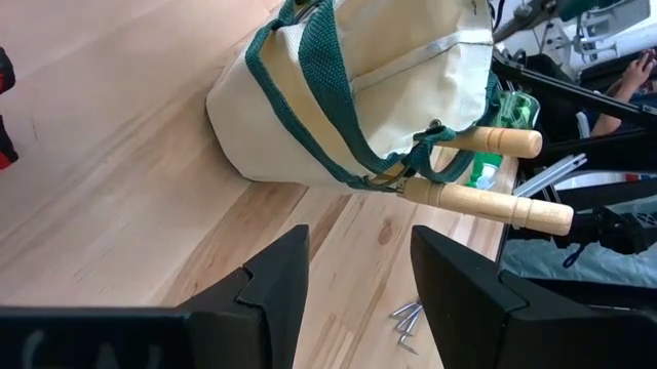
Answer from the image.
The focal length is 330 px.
(1) distance camera the point at (460,202)
Solution: around 19.2 cm
(2) The point at (415,338) — depth?
Solution: around 38.4 cm
(3) Can you estimate how far the point at (443,120) is from the point at (50,89)?
Solution: around 22.1 cm
(4) Please report the distance between the lens and the point at (443,120).
Solution: around 18.4 cm
(5) What depth would a depth sensor at the camera report for the point at (231,126)?
Solution: around 21.9 cm
